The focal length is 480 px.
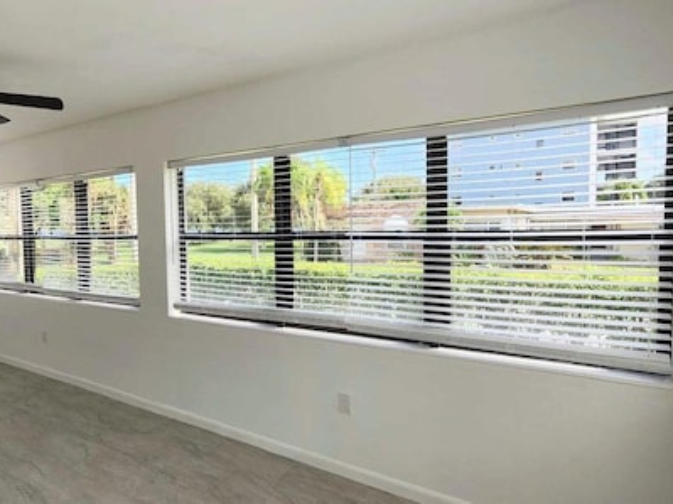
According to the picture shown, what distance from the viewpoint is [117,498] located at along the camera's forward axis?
249 centimetres

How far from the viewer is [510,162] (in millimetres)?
2407

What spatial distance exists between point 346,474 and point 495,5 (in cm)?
251

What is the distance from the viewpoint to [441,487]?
8.44 ft

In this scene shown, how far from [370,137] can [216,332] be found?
1.70 meters

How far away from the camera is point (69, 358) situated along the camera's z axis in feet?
13.8

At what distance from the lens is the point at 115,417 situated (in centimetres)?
352

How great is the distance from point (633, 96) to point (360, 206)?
4.33 ft

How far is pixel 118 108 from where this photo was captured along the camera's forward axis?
3525 millimetres

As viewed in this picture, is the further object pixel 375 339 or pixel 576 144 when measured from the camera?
pixel 375 339

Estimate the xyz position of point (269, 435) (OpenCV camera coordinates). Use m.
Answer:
(-0.45, 1.21, 3.11)

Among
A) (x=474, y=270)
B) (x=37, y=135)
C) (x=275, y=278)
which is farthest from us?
(x=37, y=135)

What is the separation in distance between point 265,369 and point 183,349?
0.78 metres

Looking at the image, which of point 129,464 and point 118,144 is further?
point 118,144

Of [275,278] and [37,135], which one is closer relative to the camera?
[275,278]

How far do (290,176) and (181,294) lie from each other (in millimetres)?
1344

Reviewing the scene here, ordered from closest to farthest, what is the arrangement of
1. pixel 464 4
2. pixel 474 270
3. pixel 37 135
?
pixel 464 4, pixel 474 270, pixel 37 135

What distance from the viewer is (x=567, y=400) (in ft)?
7.51

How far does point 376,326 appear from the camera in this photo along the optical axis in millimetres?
2783

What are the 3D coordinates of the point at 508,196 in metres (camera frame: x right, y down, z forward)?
(0.80, -0.26, 2.41)

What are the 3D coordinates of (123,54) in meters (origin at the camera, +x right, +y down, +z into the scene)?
(-1.14, -1.05, 2.43)

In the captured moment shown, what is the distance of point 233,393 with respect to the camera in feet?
10.7

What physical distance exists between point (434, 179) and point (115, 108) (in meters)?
2.51
